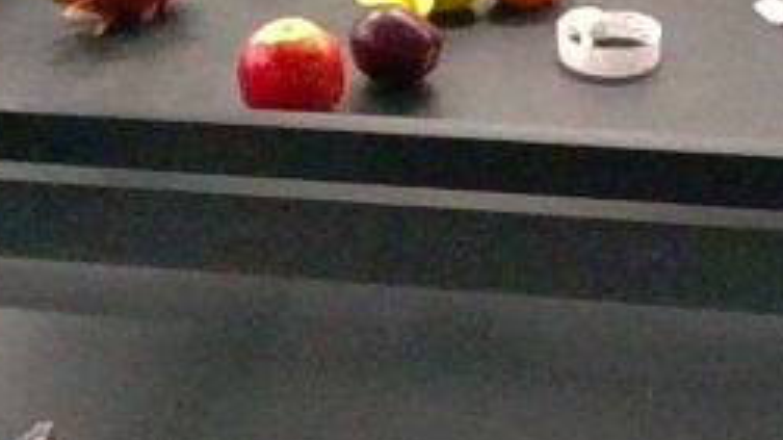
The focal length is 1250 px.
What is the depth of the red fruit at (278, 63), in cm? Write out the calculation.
Actual size ≈ 9.0 cm
Edge pixels: (238, 63), (341, 63)
Size in the image = 341 − 238 = 103 px
Distance = focal length × actual size ÷ size in the image = 1250 × 9.0 ÷ 103 = 109.2 cm
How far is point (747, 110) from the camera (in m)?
1.10
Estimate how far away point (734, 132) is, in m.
1.07
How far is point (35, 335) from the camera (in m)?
0.83
